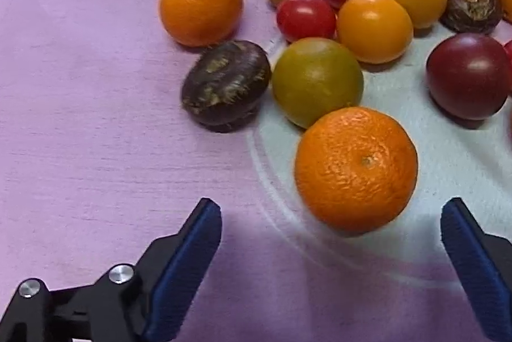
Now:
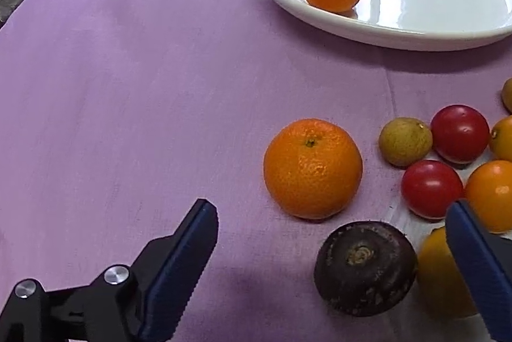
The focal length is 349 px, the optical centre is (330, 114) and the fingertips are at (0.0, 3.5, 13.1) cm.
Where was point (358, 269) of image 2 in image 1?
[212, 74]
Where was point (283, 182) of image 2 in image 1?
[170, 6]
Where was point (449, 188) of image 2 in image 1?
[321, 18]
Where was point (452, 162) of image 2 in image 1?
[331, 4]
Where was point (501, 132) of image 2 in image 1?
out of view
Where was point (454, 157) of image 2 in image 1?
[334, 0]
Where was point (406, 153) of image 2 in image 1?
out of view
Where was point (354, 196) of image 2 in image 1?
[236, 30]
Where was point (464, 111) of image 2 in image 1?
out of view
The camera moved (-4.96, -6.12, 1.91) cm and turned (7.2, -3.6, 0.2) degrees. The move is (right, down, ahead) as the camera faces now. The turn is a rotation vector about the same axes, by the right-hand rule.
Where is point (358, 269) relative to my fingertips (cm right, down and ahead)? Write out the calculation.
In image 1: (212, 74)
Lens distortion: too large to triangulate
Depth ~ 12.5 cm
Right of the camera ~ 1.1 cm
Down from the camera ~ 6.0 cm
From the fingertips = (right, down, depth) - fingertips = (1.1, 6.0, 12.5) - (0.0, 3.5, 13.1) = (1.1, 2.5, -0.6) cm
Between the fingers? no
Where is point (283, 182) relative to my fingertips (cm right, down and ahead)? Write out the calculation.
In image 1: (170, 6)
Lens distortion: too large to triangulate
Depth ~ 14.4 cm
Right of the camera = (x - centre x) * depth / focal length = (283 - 330) * 14.4 / 349 = -1.9 cm
Down from the camera = (y - centre y) * depth / focal length = (182 - 114) * 14.4 / 349 = 2.8 cm
From the fingertips = (right, down, depth) - fingertips = (-1.9, 2.8, 14.4) - (0.0, 3.5, 13.1) = (-1.9, -0.7, 1.3) cm
Between the fingers? maybe
